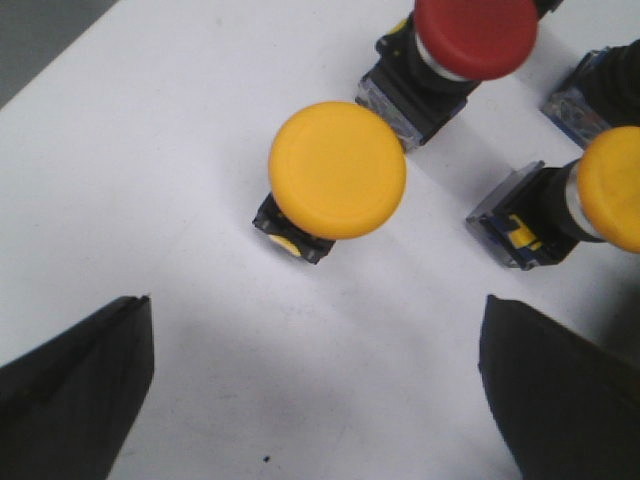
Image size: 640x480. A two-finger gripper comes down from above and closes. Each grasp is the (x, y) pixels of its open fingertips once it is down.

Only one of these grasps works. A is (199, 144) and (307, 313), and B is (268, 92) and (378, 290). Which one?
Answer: B

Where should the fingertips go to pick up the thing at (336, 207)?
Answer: [[245, 133], [395, 247]]

